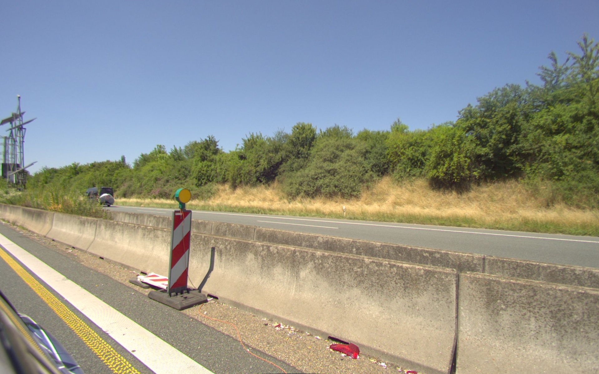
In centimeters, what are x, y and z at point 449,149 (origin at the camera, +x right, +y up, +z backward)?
(1168, 270, -2345)

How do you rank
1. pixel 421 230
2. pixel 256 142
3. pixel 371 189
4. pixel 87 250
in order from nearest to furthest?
pixel 87 250, pixel 421 230, pixel 371 189, pixel 256 142

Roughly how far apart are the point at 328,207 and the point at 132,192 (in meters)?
48.8

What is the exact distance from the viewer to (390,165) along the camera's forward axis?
29292 mm

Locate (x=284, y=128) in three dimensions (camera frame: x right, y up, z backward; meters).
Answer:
(-1.43, 7.31, -41.02)

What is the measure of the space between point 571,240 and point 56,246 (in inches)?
720

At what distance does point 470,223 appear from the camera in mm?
17897

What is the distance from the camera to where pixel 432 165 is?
81.2 ft

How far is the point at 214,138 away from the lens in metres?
52.2

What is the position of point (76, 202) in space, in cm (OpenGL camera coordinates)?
(-826, -62, -1178)

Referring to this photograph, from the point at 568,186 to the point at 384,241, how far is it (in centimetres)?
1529

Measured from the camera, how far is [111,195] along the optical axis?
39.1 metres

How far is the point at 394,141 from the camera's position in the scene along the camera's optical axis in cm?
2998

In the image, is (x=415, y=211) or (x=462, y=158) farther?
(x=462, y=158)

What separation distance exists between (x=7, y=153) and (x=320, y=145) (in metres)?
27.4

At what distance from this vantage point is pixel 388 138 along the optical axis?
31.0m

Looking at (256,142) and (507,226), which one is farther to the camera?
(256,142)

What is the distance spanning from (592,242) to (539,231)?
3654 mm

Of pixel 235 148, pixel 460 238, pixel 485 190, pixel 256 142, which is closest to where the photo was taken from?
pixel 460 238

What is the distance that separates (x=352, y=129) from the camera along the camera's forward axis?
36.0m

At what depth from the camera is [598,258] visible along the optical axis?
26.5 feet

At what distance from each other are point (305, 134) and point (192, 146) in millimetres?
31425
